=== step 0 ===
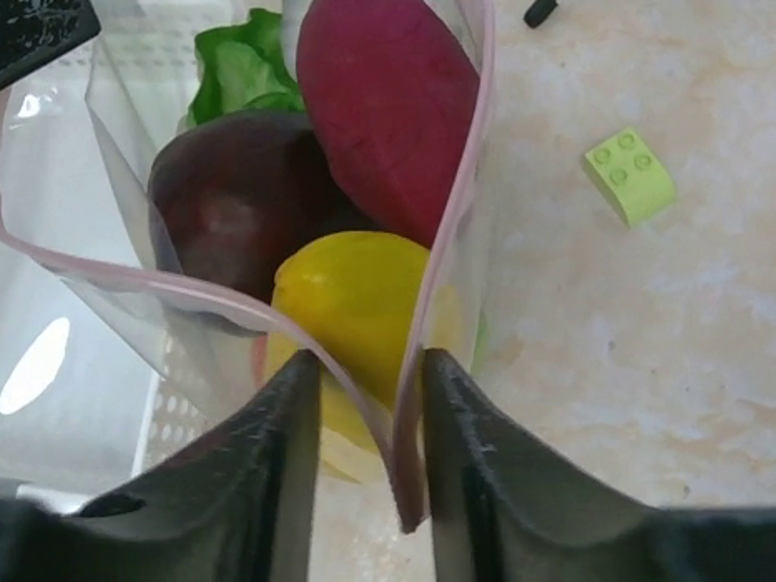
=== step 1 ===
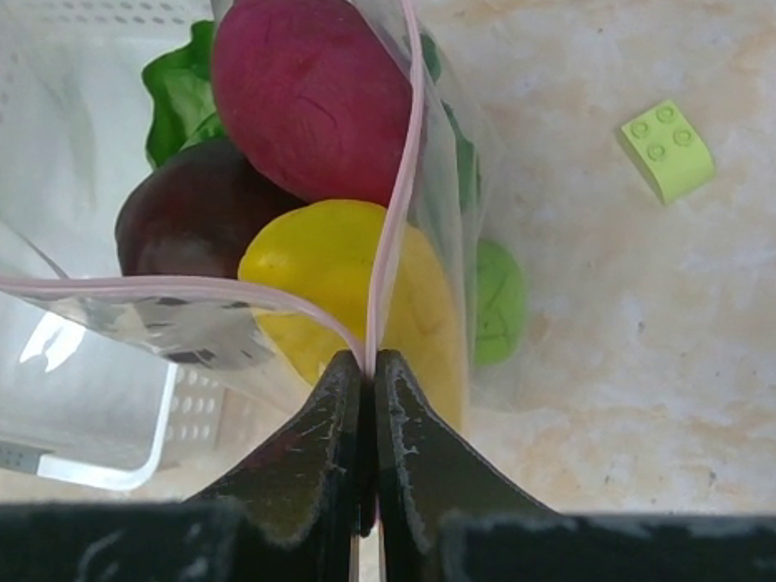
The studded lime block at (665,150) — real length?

5.0 cm.

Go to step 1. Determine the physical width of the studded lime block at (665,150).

3.6 cm.

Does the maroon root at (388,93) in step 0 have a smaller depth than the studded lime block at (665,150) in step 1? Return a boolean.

True

